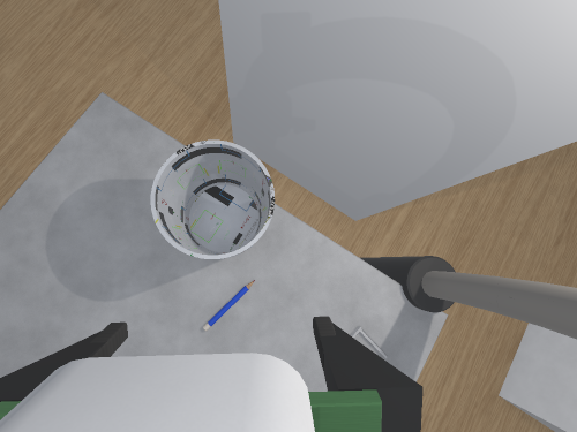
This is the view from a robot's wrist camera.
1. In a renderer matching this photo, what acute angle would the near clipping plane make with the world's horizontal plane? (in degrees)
12°
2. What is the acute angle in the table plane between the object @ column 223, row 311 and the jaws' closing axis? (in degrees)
42°
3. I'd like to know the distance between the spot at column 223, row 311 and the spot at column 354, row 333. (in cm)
20.8 centimetres
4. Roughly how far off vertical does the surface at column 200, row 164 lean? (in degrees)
2°
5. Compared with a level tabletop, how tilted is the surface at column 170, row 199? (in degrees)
88°
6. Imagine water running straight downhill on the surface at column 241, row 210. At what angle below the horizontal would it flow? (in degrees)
0°
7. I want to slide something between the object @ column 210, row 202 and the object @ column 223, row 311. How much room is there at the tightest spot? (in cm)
5.0 centimetres
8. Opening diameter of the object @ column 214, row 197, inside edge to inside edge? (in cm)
12.3 centimetres
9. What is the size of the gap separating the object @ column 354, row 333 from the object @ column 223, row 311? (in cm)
17.2 centimetres
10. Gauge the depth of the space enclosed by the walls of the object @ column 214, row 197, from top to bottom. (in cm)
15.4 centimetres
